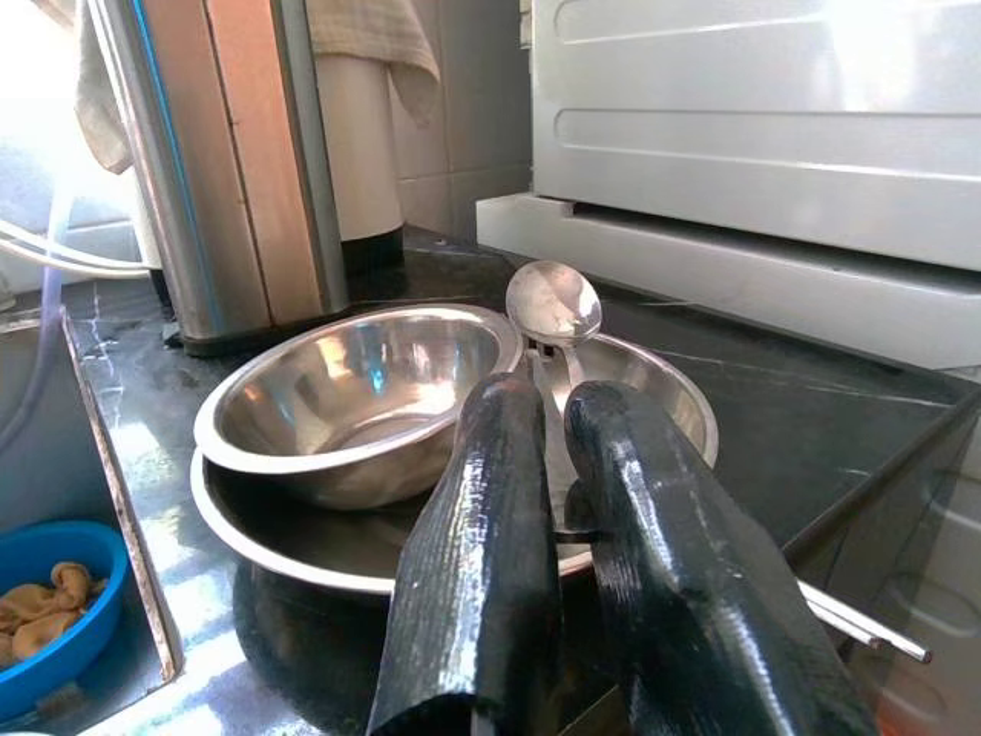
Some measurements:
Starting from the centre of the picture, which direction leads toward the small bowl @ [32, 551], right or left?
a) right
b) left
b)

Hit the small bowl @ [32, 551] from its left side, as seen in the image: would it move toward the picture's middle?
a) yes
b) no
a)

